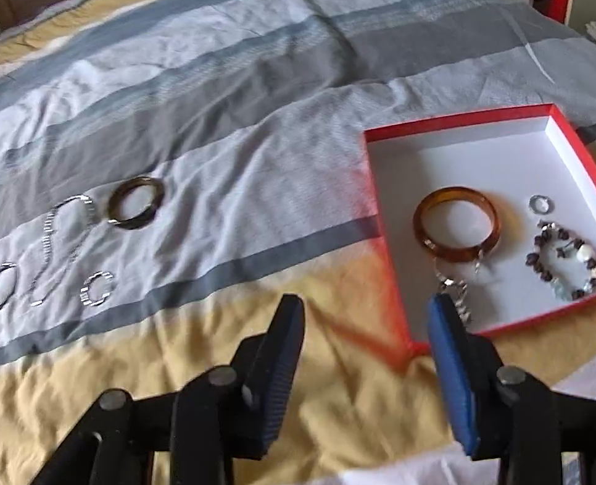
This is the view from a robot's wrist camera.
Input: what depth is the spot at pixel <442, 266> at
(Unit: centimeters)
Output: The camera is 28.7 centimeters from the spot at pixel <442, 266>.
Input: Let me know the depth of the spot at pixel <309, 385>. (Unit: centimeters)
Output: 25.4 centimeters.
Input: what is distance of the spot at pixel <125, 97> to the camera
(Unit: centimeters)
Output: I'd say 58.0 centimeters.
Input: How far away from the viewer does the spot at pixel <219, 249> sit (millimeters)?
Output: 344 millimeters from the camera.
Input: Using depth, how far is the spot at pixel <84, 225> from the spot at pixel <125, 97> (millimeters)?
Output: About 286 millimeters apart.
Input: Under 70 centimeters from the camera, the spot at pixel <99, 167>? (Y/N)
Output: Y.
